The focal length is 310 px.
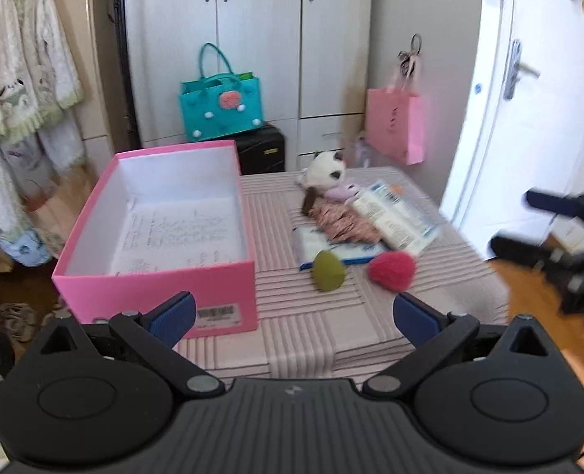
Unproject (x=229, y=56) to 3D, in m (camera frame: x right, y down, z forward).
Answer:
(-0.249, -0.708, 1.050)

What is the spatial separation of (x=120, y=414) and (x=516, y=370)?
8.7 centimetres

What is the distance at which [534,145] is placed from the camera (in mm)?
948

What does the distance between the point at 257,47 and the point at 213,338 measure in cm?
114.5

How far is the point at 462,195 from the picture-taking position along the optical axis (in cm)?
103.1

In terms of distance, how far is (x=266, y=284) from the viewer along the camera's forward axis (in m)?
0.391

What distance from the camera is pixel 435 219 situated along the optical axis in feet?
1.687

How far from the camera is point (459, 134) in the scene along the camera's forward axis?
2.853 ft

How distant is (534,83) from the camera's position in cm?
76.7

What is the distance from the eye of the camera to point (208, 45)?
98.9 centimetres

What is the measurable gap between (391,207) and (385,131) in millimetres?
817

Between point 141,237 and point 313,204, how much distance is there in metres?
0.290

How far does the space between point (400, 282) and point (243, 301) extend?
0.199m

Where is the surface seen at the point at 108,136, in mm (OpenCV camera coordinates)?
(-815, -439, 1141)

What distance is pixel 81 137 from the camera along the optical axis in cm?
108.5

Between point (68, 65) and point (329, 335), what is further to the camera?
point (68, 65)

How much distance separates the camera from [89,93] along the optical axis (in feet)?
3.243

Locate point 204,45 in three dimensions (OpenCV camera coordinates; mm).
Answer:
(-338, -732, 984)

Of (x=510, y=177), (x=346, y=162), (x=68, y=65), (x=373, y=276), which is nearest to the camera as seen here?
(x=373, y=276)

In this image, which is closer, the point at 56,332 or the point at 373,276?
the point at 56,332

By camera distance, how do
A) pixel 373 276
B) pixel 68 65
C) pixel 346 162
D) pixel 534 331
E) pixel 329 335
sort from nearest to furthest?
pixel 534 331 < pixel 329 335 < pixel 373 276 < pixel 68 65 < pixel 346 162

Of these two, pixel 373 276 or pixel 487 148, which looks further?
pixel 487 148

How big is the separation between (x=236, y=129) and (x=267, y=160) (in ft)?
0.552
